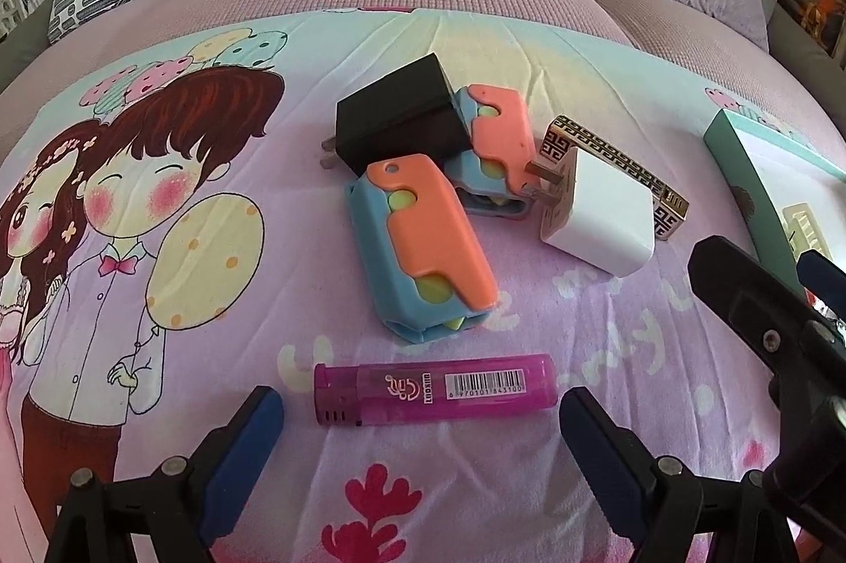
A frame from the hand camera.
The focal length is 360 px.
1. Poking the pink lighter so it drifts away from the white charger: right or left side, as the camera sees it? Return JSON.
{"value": "right"}
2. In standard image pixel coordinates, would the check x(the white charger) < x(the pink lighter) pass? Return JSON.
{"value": "no"}
